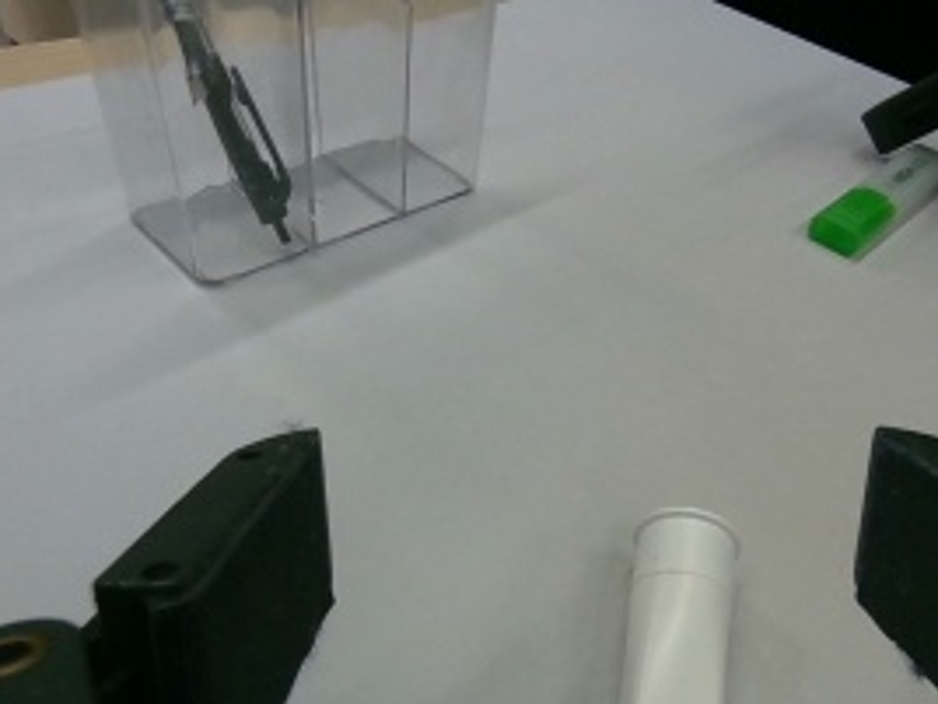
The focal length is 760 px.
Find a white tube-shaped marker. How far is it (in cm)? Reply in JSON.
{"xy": [673, 698], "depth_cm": 15.3}
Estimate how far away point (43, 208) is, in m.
0.275
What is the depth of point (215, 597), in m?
0.067
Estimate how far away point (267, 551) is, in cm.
7.9
